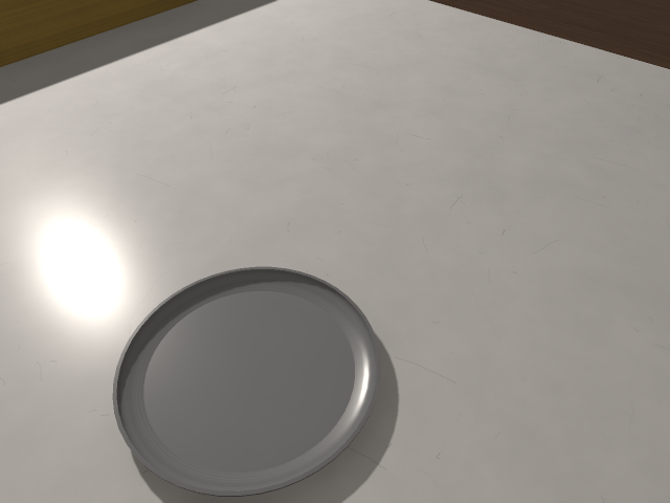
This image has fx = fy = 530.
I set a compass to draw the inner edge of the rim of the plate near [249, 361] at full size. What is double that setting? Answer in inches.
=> 7.6
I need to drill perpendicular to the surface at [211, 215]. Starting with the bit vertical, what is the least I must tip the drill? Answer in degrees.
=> 0
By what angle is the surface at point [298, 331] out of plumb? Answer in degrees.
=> 90
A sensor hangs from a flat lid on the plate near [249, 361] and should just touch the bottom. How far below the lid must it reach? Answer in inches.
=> 0.4
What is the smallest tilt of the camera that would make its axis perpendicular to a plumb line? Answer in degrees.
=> 44
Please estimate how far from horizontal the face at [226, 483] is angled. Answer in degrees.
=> 22
